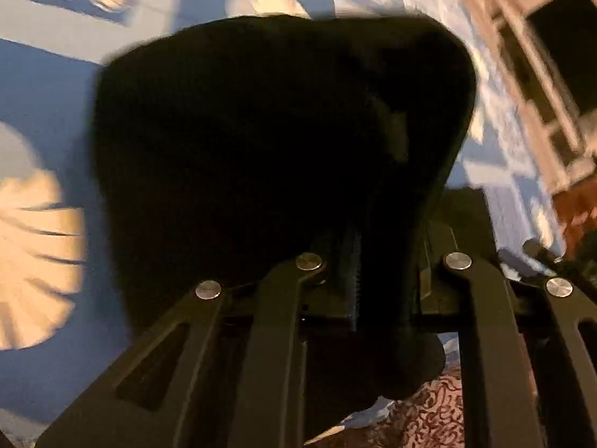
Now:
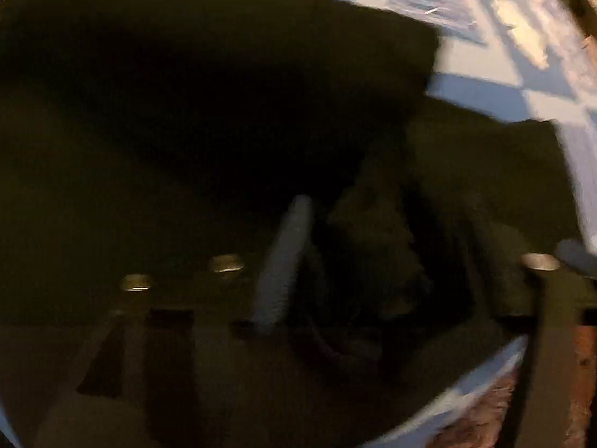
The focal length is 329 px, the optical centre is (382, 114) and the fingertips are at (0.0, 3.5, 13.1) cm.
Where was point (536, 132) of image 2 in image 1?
[471, 196]
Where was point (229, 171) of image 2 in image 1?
[300, 200]
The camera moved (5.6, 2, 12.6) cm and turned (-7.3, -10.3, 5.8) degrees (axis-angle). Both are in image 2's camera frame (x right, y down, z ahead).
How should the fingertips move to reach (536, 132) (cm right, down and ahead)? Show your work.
In image 1: (471, 196)
Lens distortion: large, but it has little effect on this depth
Corrected for the turn = (471, 196) rotated by (7.3, 10.3, -5.8) degrees = (542, 144)
Parallax in y = 144 - 132 = 12 px
Pixels from centre = 144 - 114 = 30 px
Depth = (focal length * move down - pixels from centre * move ahead) / parallax = (329 * 2 - 30 * 12.6) / 12 = (658 - 378) / 12 = 280 / 12 = 23.3 cm
Right of the camera ≈ 11.8 cm
Down from the camera ≈ 1.4 cm
From the fingertips = (right, down, depth) - fingertips = (11.8, 1.4, 23.3) - (0.0, 3.5, 13.1) = (11.8, -2.1, 10.2) cm
Between the fingers? no
